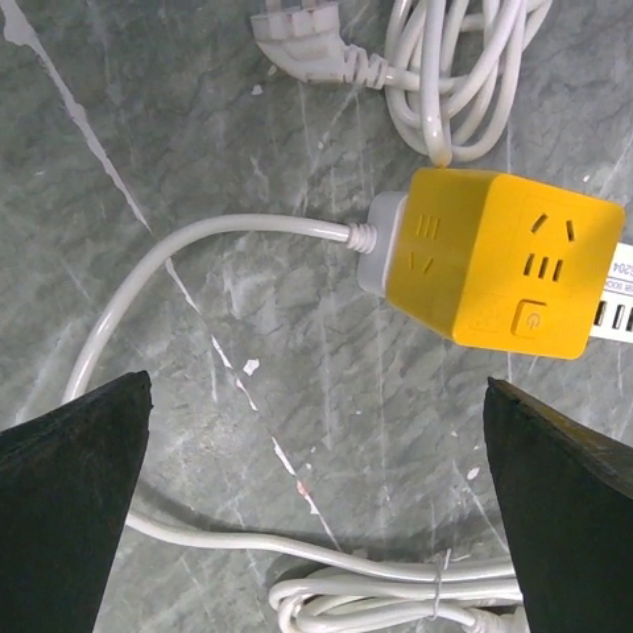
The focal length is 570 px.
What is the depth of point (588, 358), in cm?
32.8
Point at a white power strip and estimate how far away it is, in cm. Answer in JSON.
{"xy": [625, 309], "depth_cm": 29.1}
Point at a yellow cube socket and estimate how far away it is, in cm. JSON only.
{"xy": [505, 240], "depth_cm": 18.9}
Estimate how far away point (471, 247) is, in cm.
18.7
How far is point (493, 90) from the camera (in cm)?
26.1
